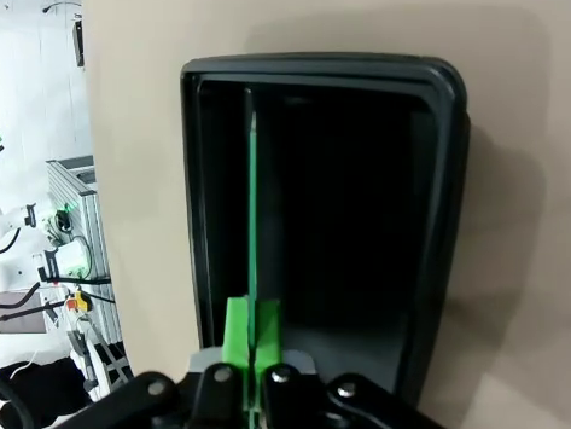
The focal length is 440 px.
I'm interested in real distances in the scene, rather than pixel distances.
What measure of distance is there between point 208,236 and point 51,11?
10.247 ft

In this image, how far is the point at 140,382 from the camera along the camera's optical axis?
0.099m

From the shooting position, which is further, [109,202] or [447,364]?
[109,202]

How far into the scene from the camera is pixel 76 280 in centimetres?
139.6

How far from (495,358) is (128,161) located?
13.34 inches

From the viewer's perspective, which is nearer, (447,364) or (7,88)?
(447,364)

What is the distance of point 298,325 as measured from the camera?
0.201 metres

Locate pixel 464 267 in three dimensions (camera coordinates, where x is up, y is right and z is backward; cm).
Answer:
(-1.7, 5.8, -13.1)

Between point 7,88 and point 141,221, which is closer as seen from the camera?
point 141,221

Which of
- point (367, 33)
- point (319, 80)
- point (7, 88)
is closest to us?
point (319, 80)

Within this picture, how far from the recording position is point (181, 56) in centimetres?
25.1

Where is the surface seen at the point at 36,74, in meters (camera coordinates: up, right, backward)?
(0.968, -1.698, -2.510)

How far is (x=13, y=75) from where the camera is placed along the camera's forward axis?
7.901ft

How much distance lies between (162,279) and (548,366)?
314 mm

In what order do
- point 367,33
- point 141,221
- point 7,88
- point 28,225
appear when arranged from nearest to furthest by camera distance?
point 367,33
point 141,221
point 28,225
point 7,88

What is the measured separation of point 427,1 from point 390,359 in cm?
12.7

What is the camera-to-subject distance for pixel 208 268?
216mm

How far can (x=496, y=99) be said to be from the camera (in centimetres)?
11.0

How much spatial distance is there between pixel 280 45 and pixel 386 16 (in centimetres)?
5.9

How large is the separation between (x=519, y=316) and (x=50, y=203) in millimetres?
2357

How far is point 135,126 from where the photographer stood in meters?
0.342

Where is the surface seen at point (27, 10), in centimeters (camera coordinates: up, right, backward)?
(142.0, -176.3, -236.3)

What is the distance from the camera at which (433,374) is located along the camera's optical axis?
0.147 meters
